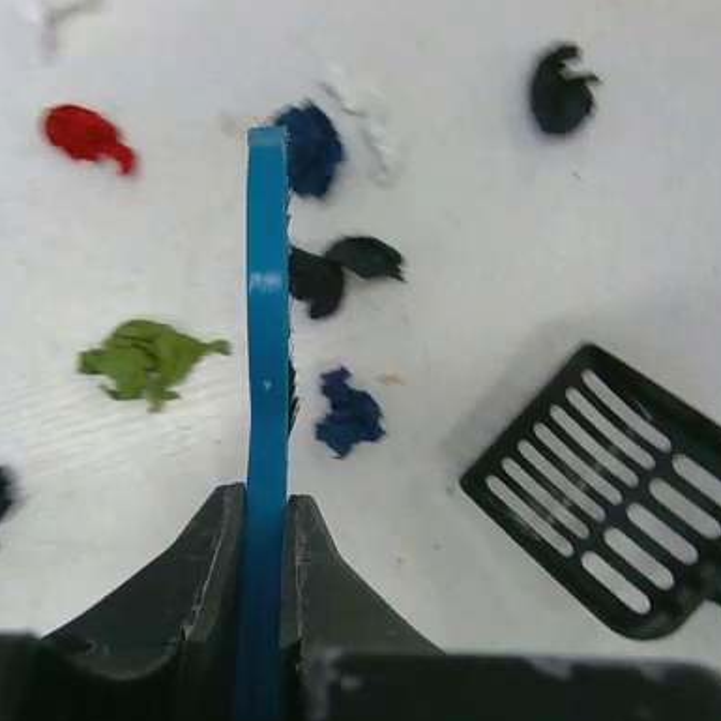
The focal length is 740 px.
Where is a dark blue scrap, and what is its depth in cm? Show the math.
Position in the image: (353, 420)
Edges: (324, 372), (357, 442)
Span in pixels = √((357 − 324)² + (442 − 372)²) = 77 px
Physical span ≈ 3.9 cm
Depth = focal length × physical span ÷ span in pixels = 740 × 3.9 ÷ 77 = 37.5 cm
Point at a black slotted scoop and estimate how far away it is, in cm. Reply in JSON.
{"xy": [643, 504], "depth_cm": 35.3}
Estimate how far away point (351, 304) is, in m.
0.390
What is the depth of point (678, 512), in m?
0.375
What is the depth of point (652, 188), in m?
0.398
